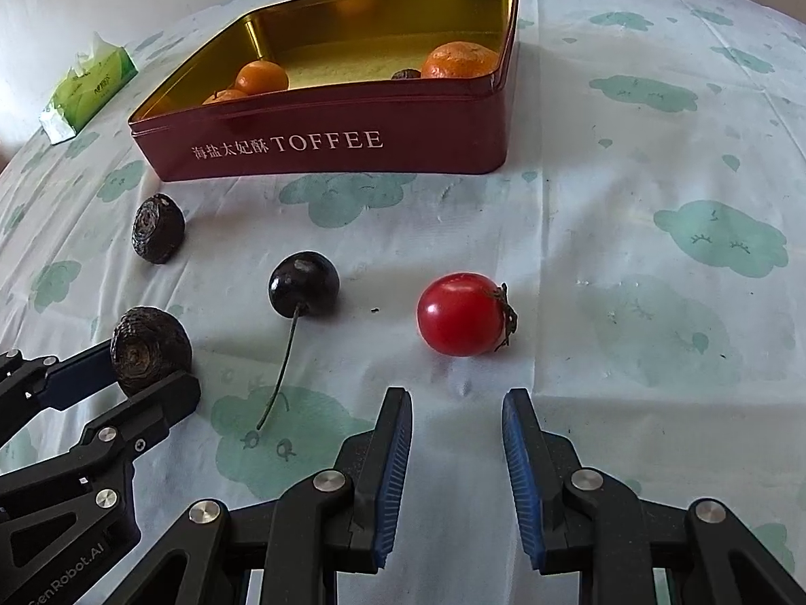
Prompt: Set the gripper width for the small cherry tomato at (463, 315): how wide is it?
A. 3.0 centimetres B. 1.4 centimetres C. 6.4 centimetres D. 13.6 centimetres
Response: A

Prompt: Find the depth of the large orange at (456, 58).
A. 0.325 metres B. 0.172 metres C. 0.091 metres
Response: B

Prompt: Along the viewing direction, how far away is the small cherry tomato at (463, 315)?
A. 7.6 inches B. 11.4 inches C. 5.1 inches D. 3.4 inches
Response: C

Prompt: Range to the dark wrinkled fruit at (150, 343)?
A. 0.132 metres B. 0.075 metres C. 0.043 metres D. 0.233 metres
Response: A

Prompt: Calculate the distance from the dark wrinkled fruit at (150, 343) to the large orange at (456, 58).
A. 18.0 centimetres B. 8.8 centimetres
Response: A

